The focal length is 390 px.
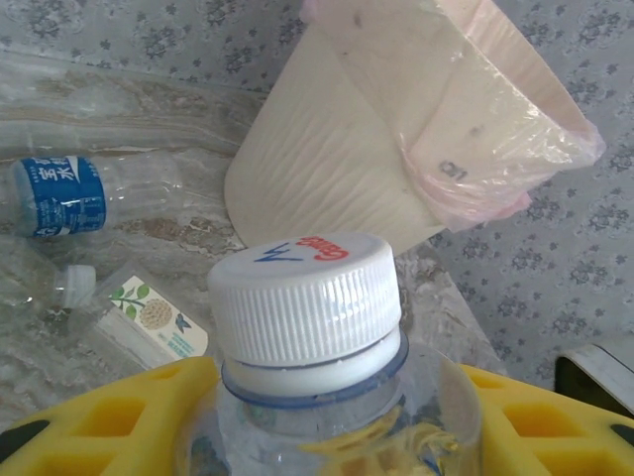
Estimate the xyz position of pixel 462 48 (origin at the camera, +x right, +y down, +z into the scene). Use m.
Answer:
(0.083, -0.113, 0.228)

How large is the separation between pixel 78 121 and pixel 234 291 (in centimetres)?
41.9

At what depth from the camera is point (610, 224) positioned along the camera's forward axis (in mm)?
550

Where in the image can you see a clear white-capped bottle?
(307, 297)

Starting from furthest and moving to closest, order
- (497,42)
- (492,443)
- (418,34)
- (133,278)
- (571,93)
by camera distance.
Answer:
(571,93) → (497,42) → (133,278) → (418,34) → (492,443)

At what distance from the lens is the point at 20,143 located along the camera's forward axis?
1.136 ft

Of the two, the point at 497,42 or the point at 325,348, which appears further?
the point at 497,42

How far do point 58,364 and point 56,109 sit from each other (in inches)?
10.06

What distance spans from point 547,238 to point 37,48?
71.7 cm

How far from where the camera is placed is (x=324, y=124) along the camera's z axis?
312 millimetres

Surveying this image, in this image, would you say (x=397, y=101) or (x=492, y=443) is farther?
(x=397, y=101)

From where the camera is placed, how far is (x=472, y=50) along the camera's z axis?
0.227 metres

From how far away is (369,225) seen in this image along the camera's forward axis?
0.345 metres

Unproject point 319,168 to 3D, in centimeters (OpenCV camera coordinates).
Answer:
(-0.2, -6.0, 33.1)

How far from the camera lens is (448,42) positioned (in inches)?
9.07

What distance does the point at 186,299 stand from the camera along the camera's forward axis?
36.4cm

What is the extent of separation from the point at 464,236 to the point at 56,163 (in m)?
0.619

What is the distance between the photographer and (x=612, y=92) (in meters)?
0.528
